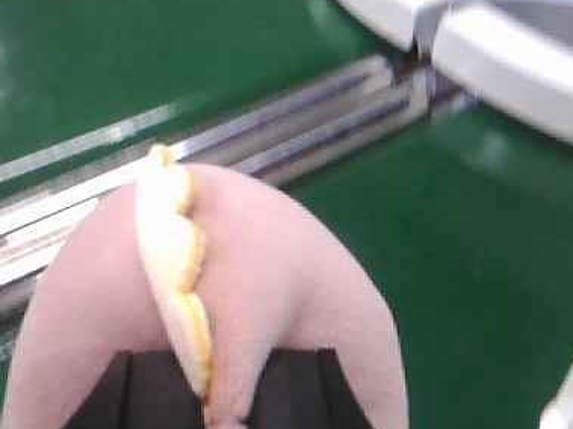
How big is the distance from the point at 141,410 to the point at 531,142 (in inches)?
17.85

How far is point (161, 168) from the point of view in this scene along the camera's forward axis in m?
0.124

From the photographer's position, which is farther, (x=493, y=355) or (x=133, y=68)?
(x=133, y=68)

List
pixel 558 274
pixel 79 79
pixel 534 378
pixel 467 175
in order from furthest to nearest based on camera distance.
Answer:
pixel 79 79 > pixel 467 175 > pixel 558 274 > pixel 534 378

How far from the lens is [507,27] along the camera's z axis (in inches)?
20.61

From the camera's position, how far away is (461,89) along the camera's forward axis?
1.809 feet

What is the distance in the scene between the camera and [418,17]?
0.551 m

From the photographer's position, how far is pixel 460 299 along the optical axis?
0.410 m

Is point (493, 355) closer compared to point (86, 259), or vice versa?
point (86, 259)

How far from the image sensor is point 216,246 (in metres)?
0.112

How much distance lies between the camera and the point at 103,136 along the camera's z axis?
0.509m

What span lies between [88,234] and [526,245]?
1.176ft

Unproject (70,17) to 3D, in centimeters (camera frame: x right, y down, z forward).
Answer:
(-18.0, -16.4, 61.1)

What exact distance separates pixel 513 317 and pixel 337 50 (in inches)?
10.69

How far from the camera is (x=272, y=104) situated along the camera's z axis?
53.7 centimetres

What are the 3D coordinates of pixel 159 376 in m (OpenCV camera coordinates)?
(-0.017, 0.022, 0.102)

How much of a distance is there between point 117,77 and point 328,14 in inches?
7.35
